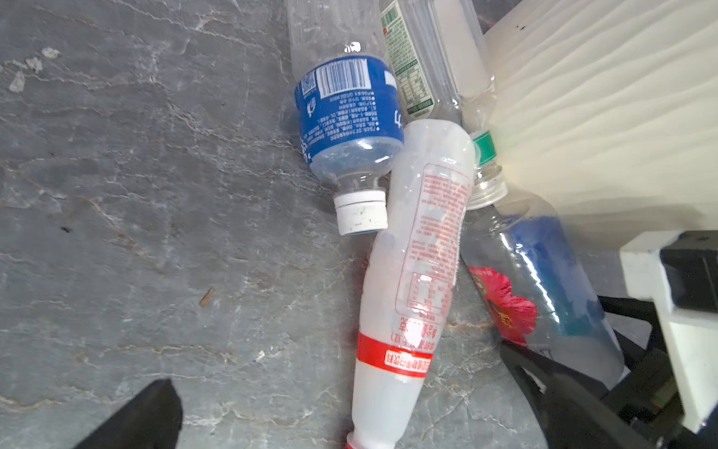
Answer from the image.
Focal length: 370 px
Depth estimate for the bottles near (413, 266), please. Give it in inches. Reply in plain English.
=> Depth: 8.5 inches.
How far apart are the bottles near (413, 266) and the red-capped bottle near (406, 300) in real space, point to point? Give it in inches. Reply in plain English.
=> About 0.7 inches apart.
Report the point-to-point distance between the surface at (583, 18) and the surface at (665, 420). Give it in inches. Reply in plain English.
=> Just about 8.3 inches.
